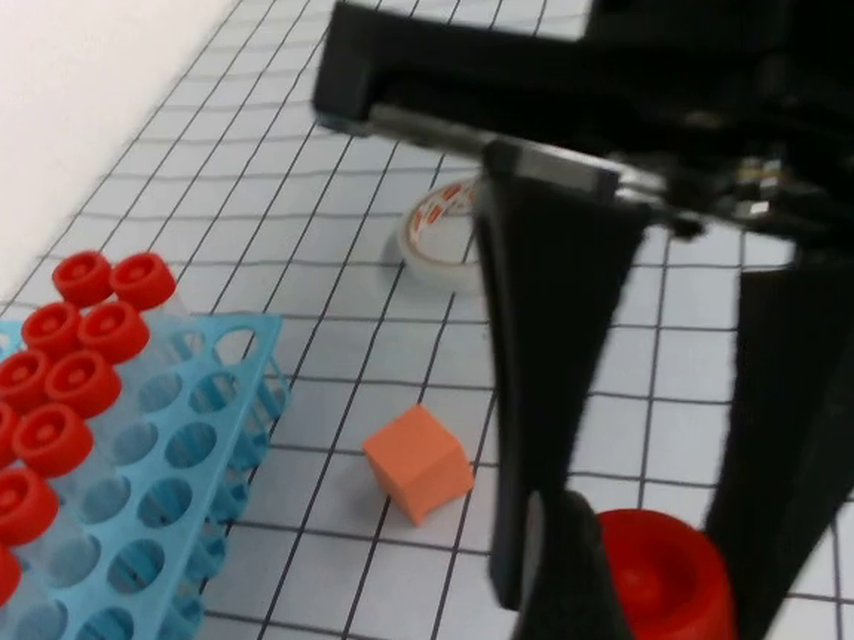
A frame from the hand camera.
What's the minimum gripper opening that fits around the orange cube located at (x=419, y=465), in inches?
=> 1.7 inches
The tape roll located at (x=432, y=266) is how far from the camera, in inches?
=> 21.2 inches
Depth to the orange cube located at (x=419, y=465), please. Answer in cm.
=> 41.0 centimeters
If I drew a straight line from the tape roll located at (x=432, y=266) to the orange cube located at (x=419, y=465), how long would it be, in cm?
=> 16.3 centimeters
